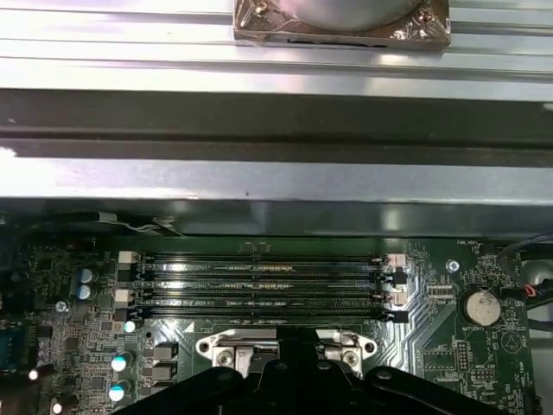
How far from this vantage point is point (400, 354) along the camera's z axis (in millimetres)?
198

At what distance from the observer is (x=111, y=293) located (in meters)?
0.20

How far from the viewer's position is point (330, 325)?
198mm

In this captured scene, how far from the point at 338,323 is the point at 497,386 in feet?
0.33

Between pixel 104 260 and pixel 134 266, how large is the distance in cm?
2.8

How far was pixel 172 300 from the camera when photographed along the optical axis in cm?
19.8

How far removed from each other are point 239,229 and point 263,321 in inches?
2.24

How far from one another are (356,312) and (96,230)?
157 millimetres

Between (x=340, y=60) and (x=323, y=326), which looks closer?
(x=323, y=326)

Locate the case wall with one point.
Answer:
[276,181]

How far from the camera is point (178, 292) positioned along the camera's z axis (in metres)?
0.20

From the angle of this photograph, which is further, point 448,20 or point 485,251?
point 448,20

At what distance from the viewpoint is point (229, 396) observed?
10.1 centimetres

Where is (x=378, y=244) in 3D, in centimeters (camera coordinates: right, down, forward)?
(6.2, 1.9, 20.6)

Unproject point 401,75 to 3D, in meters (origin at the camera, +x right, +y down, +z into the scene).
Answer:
(0.094, -0.102, 0.253)

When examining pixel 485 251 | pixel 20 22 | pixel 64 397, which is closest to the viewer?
pixel 64 397

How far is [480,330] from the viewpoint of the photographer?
0.20 meters

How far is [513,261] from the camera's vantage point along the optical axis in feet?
0.68
